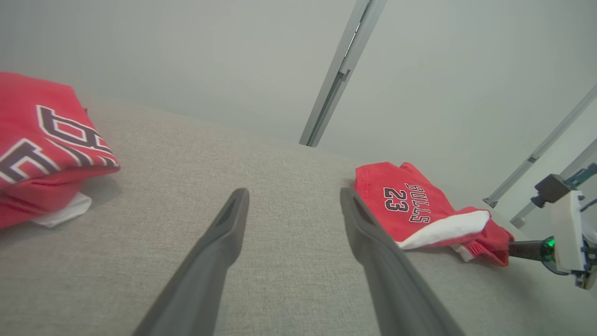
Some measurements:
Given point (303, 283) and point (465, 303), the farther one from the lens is point (465, 303).
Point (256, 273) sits 18.1 centimeters from the camera.
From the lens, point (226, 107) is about 62.6 centimeters away.
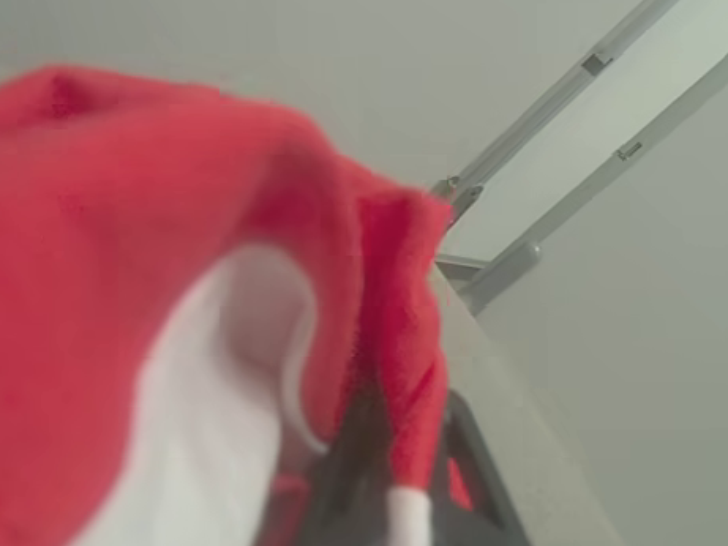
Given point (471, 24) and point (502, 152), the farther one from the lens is point (502, 152).
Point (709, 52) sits 99.1 centimeters from the camera.
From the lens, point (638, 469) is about 95.4 centimeters away.
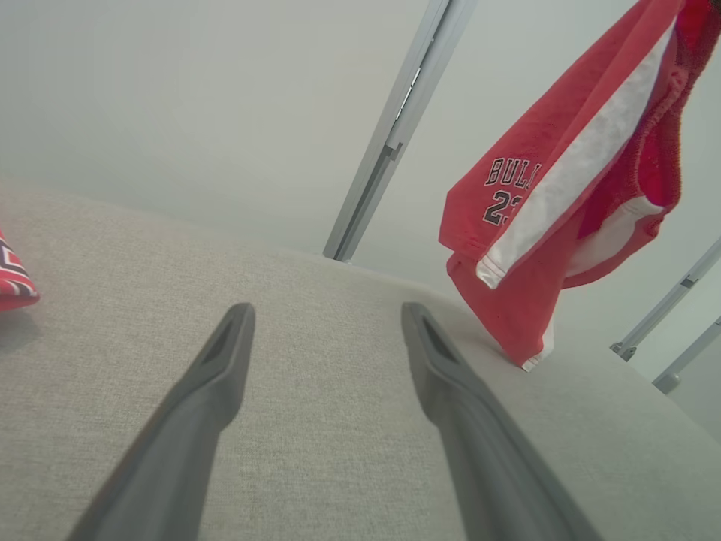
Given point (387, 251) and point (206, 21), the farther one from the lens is point (387, 251).
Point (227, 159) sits 61.3 centimeters from the camera.
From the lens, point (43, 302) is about 20.5 centimeters away.
